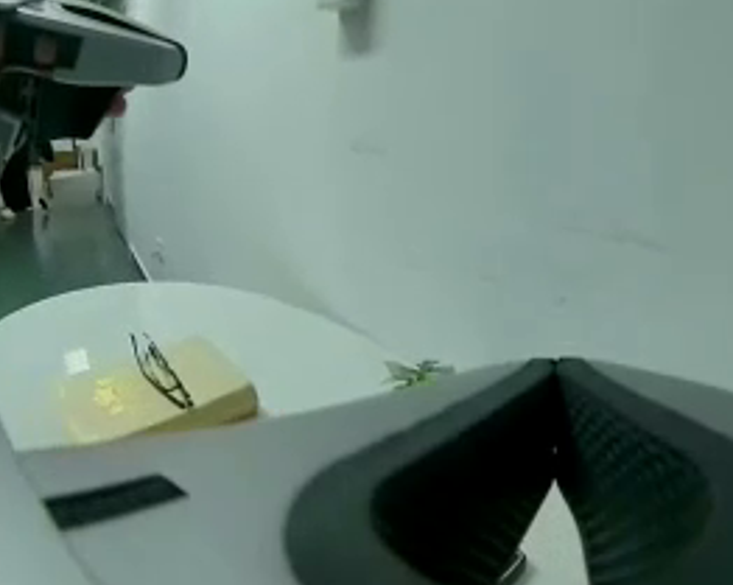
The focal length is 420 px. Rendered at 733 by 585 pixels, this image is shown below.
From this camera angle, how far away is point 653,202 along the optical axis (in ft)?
1.06

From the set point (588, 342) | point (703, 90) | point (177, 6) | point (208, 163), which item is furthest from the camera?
point (177, 6)

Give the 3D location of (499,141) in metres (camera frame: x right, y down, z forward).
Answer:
(0.148, -0.173, 0.455)

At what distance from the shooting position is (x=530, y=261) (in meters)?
0.47

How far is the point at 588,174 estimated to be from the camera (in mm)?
373

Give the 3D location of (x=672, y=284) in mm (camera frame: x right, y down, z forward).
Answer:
(280, 9, 332)

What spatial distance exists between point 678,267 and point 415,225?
14.67 inches

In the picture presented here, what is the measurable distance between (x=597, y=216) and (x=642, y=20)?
209 millimetres

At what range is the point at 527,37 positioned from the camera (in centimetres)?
38.3

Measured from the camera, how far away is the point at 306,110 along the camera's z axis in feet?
2.65

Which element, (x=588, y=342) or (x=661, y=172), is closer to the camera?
(x=661, y=172)

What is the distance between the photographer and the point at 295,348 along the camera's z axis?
784mm

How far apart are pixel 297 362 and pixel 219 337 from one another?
0.583 feet

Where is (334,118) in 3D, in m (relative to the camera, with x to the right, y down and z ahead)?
(-0.071, -0.297, 0.732)

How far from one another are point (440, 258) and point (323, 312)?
14.79 inches

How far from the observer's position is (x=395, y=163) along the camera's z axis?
62.0 cm

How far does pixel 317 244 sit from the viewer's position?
0.86 meters

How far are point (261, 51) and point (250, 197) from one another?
354 millimetres

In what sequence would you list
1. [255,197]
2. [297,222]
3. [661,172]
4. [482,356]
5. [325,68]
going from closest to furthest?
[661,172]
[482,356]
[325,68]
[297,222]
[255,197]

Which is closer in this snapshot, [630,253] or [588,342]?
[630,253]

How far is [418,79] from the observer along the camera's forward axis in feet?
1.78

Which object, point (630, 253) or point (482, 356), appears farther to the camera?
point (482, 356)

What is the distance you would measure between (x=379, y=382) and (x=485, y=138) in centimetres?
39.2
